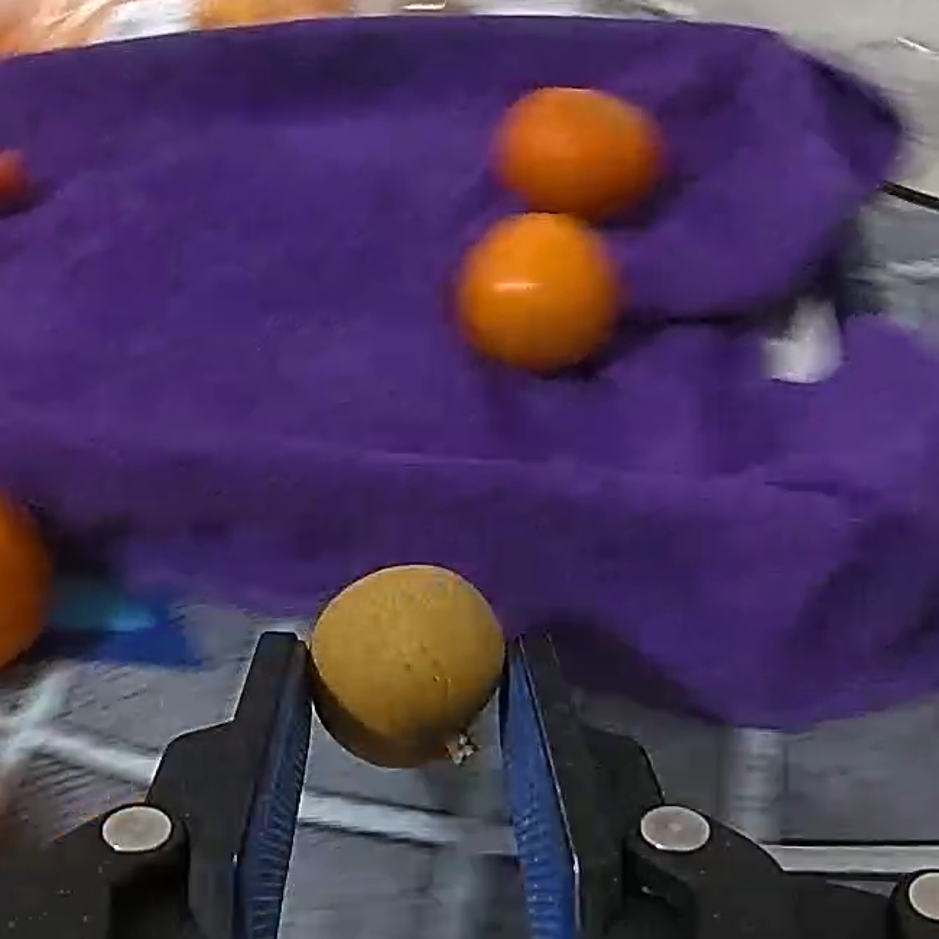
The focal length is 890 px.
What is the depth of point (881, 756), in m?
0.125
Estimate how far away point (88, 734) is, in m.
0.150
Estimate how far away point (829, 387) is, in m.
0.146
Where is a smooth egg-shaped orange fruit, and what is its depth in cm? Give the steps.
Position in the image: (535, 295)
Endpoints: (455, 293), (619, 293)
Apparent span = 619 − 455 = 164 px
Physical span ≈ 3.5 cm
Depth = focal length × physical span ÷ apparent span = 890 × 3.5 ÷ 164 = 19.0 cm
